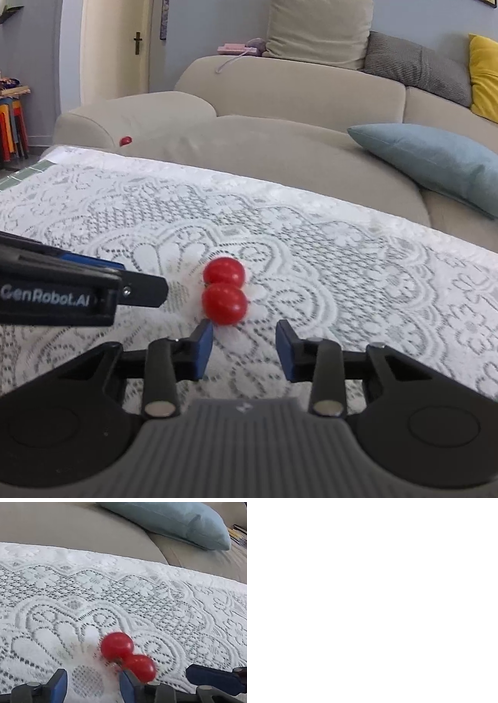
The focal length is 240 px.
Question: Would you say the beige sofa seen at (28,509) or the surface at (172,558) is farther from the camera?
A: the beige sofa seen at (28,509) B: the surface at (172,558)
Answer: B: the surface at (172,558)

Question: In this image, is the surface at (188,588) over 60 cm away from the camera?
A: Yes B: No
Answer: B: No

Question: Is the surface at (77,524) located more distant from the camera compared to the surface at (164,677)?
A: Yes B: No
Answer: A: Yes

